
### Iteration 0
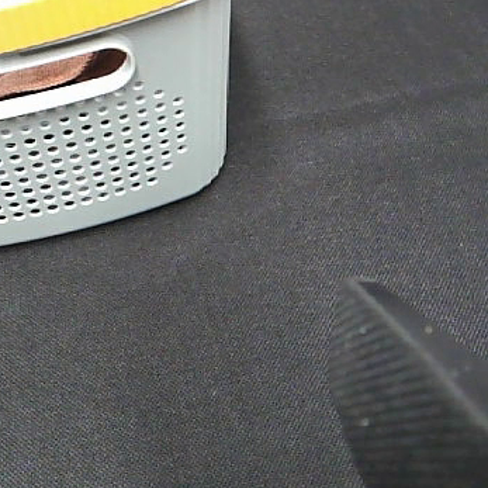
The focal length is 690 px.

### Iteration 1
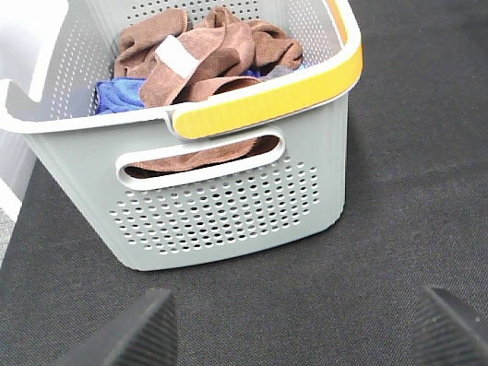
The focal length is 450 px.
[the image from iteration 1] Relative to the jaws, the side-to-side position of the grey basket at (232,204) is 0.048 metres left.
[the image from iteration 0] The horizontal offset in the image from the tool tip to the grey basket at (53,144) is 0.047 metres left.
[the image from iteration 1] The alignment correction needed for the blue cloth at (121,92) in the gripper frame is 0.180 metres left and 0.006 metres up.
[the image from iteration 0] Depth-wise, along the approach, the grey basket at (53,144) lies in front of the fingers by 0.251 metres.
